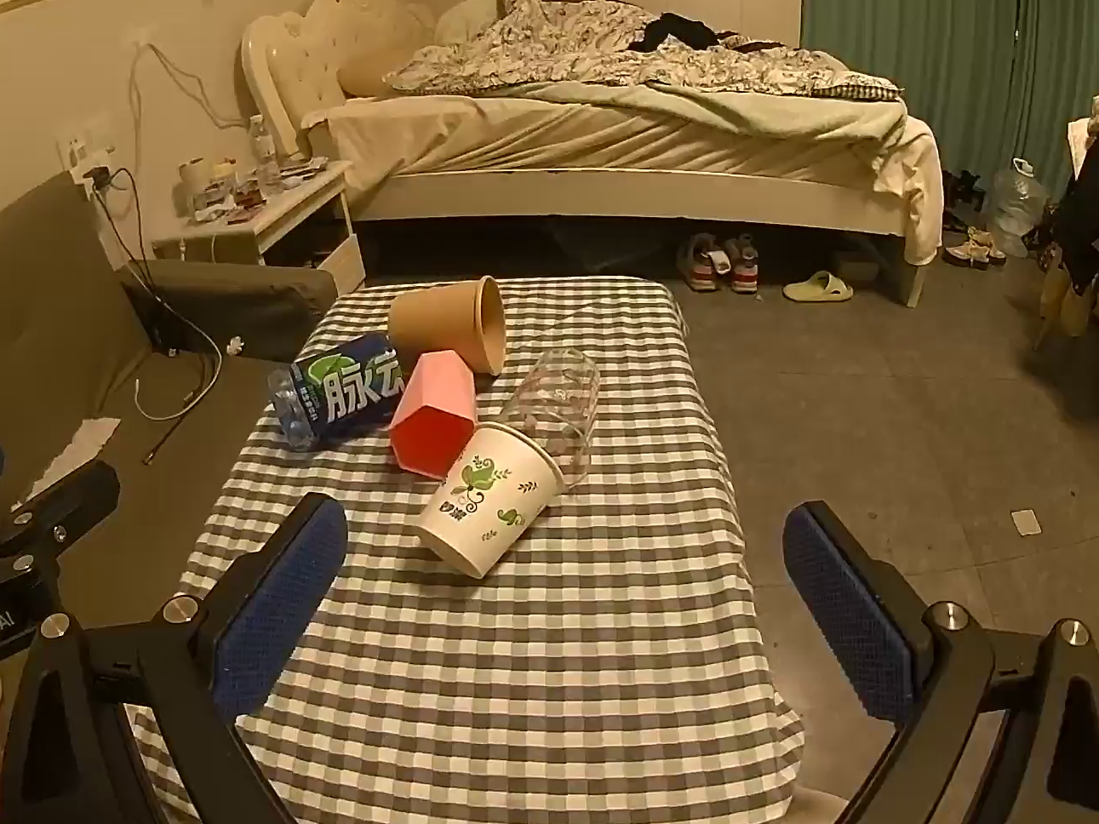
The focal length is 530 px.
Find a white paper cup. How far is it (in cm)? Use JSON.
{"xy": [504, 477], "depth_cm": 30.4}
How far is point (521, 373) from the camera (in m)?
0.481
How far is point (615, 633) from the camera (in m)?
0.276
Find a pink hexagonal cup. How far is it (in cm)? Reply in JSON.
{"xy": [432, 424], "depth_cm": 35.2}
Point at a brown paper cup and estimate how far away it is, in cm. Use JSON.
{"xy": [461, 317], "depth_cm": 42.8}
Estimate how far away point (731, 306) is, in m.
1.522
